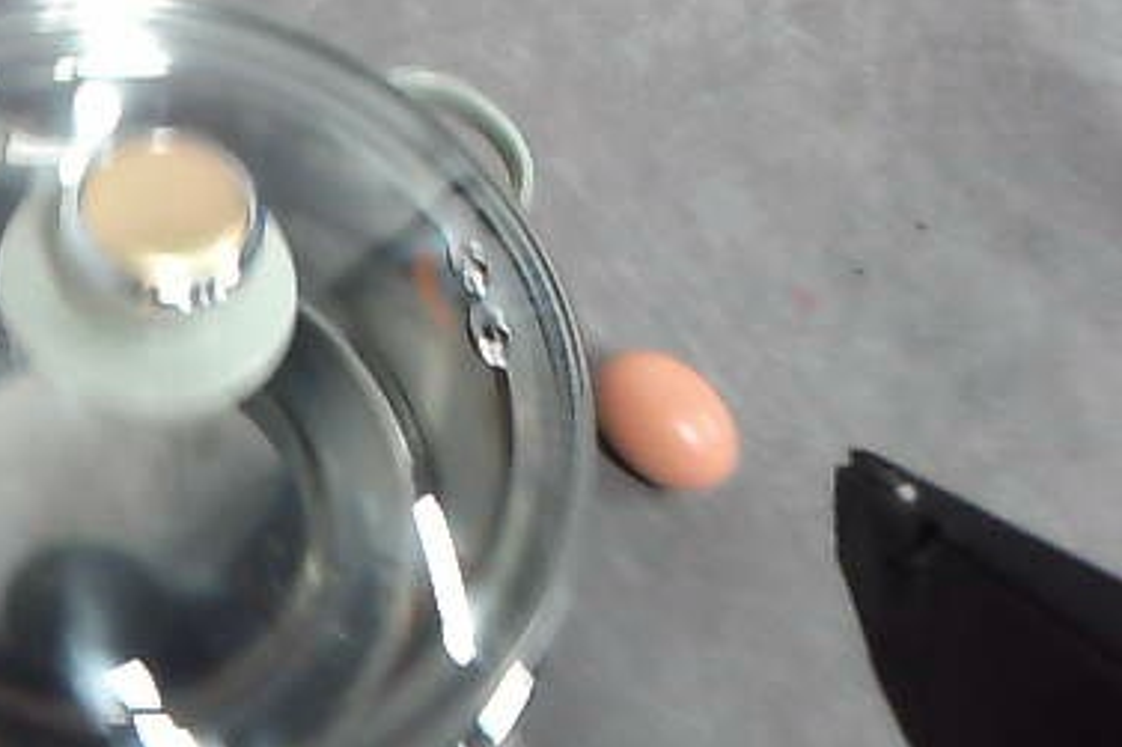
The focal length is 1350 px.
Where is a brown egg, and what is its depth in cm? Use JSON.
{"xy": [665, 415], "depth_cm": 49.7}
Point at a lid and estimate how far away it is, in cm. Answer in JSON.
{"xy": [114, 260], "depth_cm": 29.0}
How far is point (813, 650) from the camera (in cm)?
49.0
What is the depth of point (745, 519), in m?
0.516
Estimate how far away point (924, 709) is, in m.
0.116
